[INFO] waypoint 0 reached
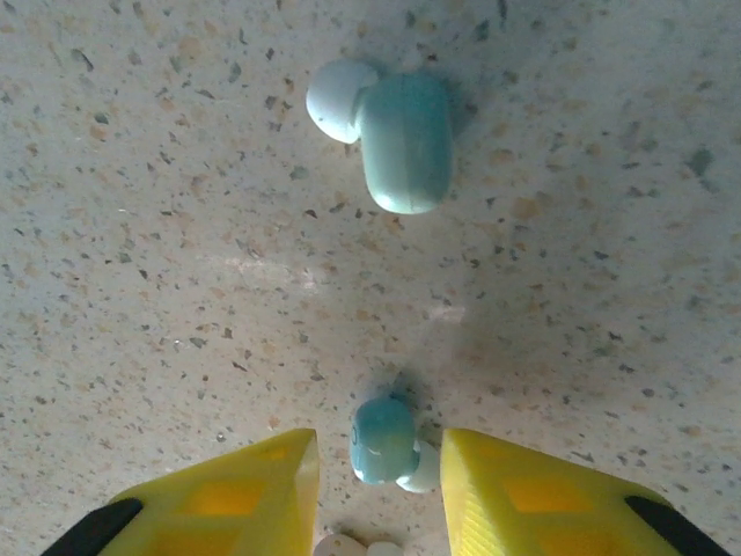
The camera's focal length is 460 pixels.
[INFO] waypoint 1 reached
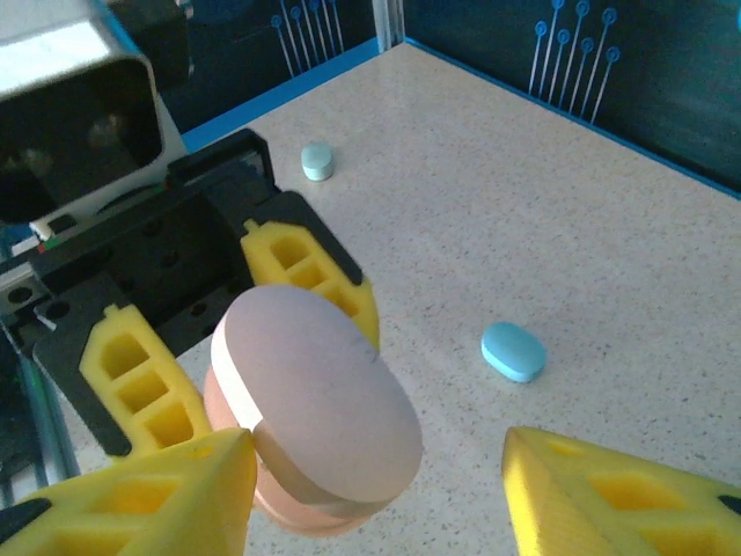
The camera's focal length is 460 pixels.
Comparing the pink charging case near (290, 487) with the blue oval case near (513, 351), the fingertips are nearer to the pink charging case.
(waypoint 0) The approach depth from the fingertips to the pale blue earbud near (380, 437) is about 0.7cm.
